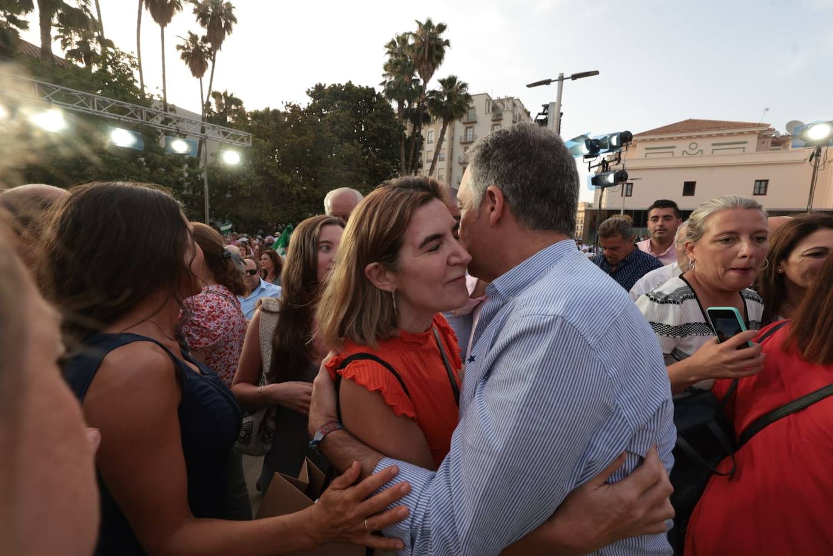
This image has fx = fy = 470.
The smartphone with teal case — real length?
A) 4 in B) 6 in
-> B
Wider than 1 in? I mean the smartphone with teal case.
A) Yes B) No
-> A
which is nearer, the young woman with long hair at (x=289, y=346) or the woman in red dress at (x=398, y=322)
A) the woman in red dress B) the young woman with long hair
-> A
